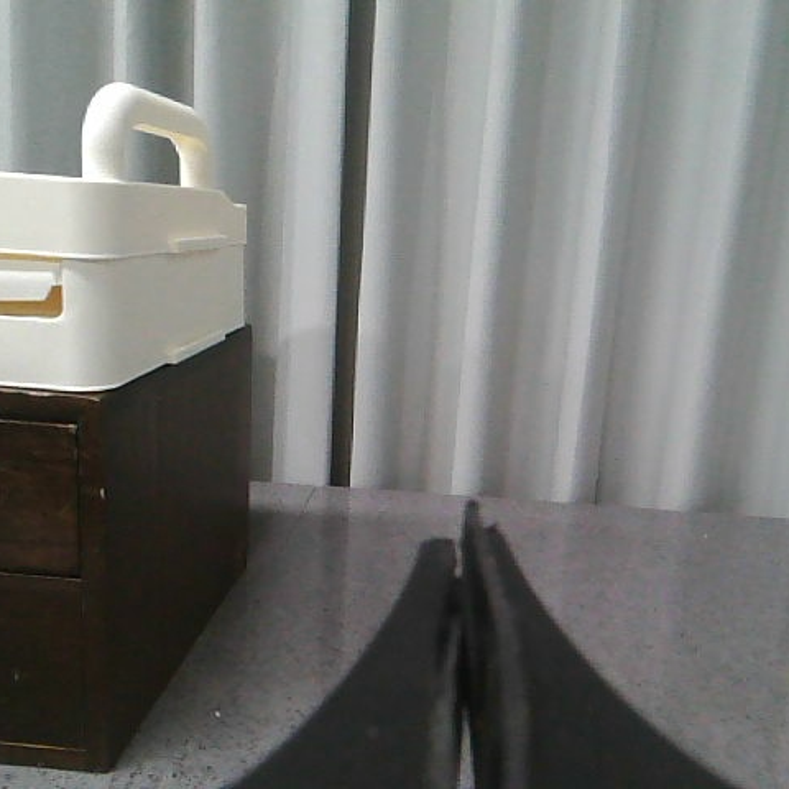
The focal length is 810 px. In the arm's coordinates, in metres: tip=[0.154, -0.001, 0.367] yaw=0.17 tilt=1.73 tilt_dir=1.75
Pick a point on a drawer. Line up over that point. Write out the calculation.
Drawer: at (13, 469)
Spot straight below the gripper: below the picture
Gap right in the picture: about -0.217 m
Gap up in the picture: about 0.267 m
Picture right, in the arm's axes = (cos(yaw), sin(yaw)) = (cos(0.17), sin(0.17)) = (0.986, 0.169)
Picture up, in the arm's axes = (-sin(yaw), cos(yaw)) = (-0.169, 0.986)
Move = gap right * picture right + gap up * picture up = -0.217 * (0.986, 0.169) + 0.267 * (-0.169, 0.986) = (-0.259, 0.227) m
Target = tip + move = (0.154, -0.001) + (-0.259, 0.227) = (-0.105, 0.226) m
Distance to move = sqrt((-0.259)^2 + 0.227^2) = 0.344 m
Lined up to begin with (within 0.02 m)? 0.344 >= 0.02, so no
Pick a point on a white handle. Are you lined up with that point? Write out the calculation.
White handle: at (122, 107)
Spot straight below the gripper: below the picture
Gap right in the picture: about -0.180 m
Gap up in the picture: about 0.326 m
Picture right, in the arm's axes = (cos(yaw), sin(yaw)) = (cos(0.17), sin(0.17)) = (0.986, 0.169)
Picture up, in the arm's axes = (-sin(yaw), cos(yaw)) = (-0.169, 0.986)
Move = gap right * picture right + gap up * picture up = -0.180 * (0.986, 0.169) + 0.326 * (-0.169, 0.986) = (-0.233, 0.291) m
Target = tip + move = (0.154, -0.001) + (-0.233, 0.291) = (-0.079, 0.290) m
Distance to move = sqrt((-0.233)^2 + 0.291^2) = 0.373 m
Lined up (within 0.02 m)? 0.373 >= 0.02, so no
